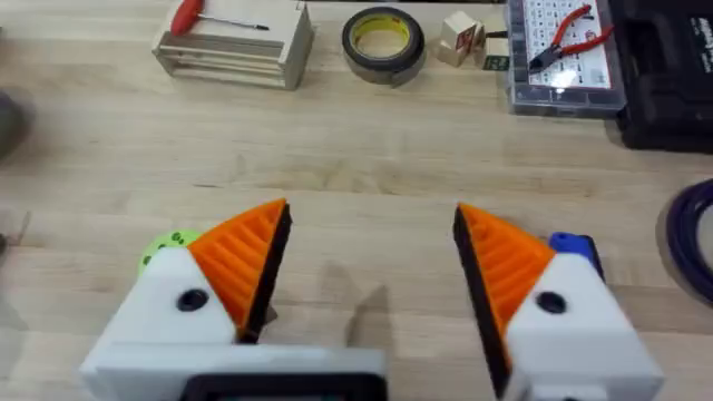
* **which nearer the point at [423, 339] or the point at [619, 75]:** the point at [423, 339]
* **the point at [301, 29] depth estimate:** 545 mm
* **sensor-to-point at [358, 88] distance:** 551 mm
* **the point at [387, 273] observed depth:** 450 mm
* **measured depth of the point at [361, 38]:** 580 mm
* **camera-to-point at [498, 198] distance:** 478 mm
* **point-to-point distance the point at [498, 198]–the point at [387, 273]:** 158 mm
